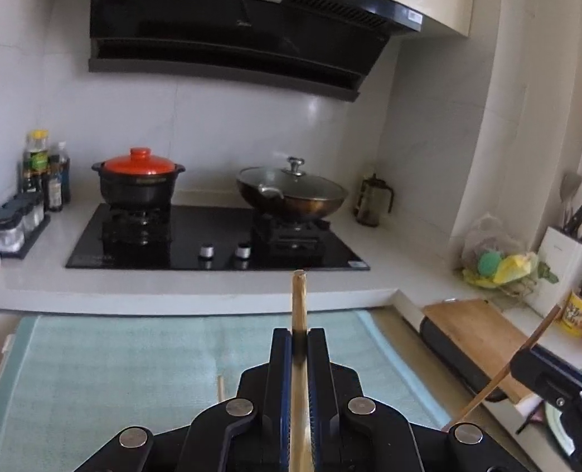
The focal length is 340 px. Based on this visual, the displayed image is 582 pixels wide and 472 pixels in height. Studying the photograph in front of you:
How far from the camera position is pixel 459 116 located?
2.993 feet

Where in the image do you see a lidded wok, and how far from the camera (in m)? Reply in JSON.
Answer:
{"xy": [293, 192], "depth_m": 0.860}

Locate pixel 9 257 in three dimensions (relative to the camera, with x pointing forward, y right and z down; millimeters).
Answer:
(608, -663, 41)

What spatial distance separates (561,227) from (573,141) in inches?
10.82

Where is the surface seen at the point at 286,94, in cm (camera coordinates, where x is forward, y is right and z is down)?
(112.8, -1.5, -49.3)

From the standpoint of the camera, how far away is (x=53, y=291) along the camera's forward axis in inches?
21.92

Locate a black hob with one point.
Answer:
[215, 239]

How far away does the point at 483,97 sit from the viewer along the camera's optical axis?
0.816m

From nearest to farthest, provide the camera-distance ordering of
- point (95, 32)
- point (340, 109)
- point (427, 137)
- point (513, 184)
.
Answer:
1. point (95, 32)
2. point (513, 184)
3. point (427, 137)
4. point (340, 109)

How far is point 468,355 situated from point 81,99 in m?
1.272

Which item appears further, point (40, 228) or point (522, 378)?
point (40, 228)

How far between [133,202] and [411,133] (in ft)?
3.015

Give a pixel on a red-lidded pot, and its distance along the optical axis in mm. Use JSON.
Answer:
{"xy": [138, 181], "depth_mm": 761}

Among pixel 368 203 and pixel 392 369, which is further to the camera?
pixel 368 203

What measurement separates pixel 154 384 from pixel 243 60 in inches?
35.73

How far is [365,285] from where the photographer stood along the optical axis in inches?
32.10

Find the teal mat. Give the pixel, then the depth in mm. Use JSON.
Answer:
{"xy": [120, 373], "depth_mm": 494}

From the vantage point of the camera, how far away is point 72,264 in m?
0.649

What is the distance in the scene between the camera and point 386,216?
4.109 feet

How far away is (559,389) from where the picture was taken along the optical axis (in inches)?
4.68

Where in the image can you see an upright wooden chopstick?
(299, 295)

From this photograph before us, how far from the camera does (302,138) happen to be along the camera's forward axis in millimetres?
1211
